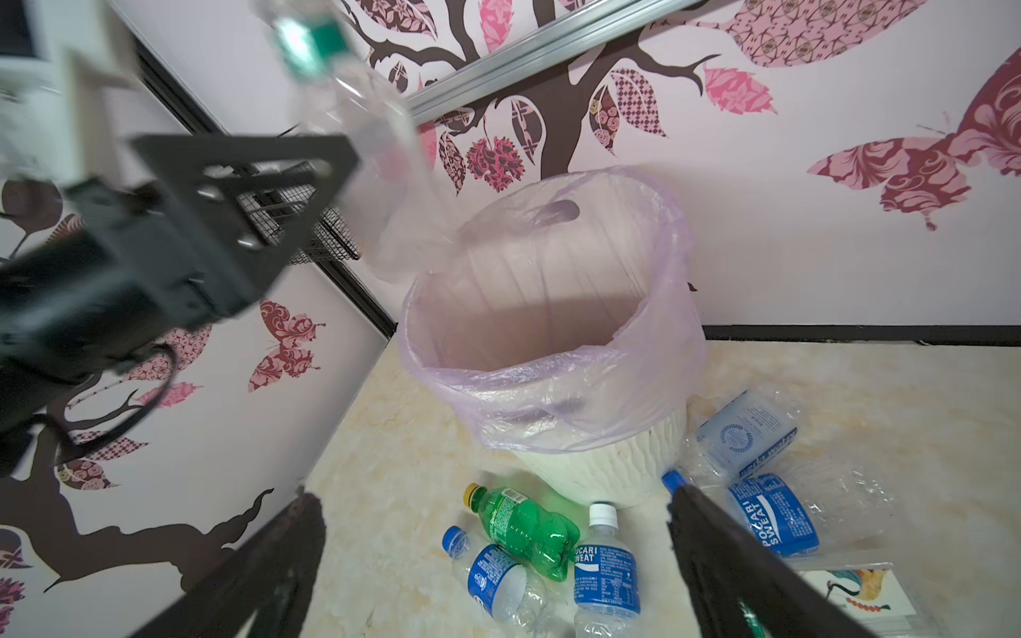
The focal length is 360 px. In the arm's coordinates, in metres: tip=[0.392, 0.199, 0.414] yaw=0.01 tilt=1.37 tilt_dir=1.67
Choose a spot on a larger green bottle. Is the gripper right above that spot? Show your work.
Larger green bottle: at (533, 532)
Spot straight below the gripper: below the picture
Offset right in the picture ≈ -0.107 m
Offset up in the picture ≈ 0.121 m
Picture right, in the arm's axes = (cos(yaw), sin(yaw)) = (cos(0.01), sin(0.01)) = (1.000, 0.010)
Picture up, in the arm's axes = (-sin(yaw), cos(yaw)) = (-0.010, 1.000)
Move = offset right · picture right + offset up · picture up = -0.107 · (1.000, 0.010) + 0.121 · (-0.010, 1.000) = (-0.108, 0.120) m
Goal = tip + move = (0.392, 0.199) + (-0.108, 0.120) = (0.284, 0.319) m
Length of the move = √((-0.108)² + 0.120²) = 0.161 m
Lined up (within 0.02 m)? 0.161 ≥ 0.02, so no
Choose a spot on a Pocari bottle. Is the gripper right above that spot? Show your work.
Pocari bottle: at (604, 559)
Spot straight below the gripper: below the picture
Offset right in the picture ≈ -0.032 m
Offset up in the picture ≈ 0.083 m
Picture right, in the arm's axes = (cos(yaw), sin(yaw)) = (cos(0.01), sin(0.01)) = (1.000, 0.010)
Picture up, in the arm's axes = (-sin(yaw), cos(yaw)) = (-0.010, 1.000)
Move = offset right · picture right + offset up · picture up = -0.032 · (1.000, 0.010) + 0.083 · (-0.010, 1.000) = (-0.033, 0.083) m
Goal = tip + move = (0.392, 0.199) + (-0.033, 0.083) = (0.359, 0.282) m
Length of the move = √((-0.033)² + 0.083²) = 0.089 m
Lined up (within 0.02 m)? 0.089 ≥ 0.02, so no
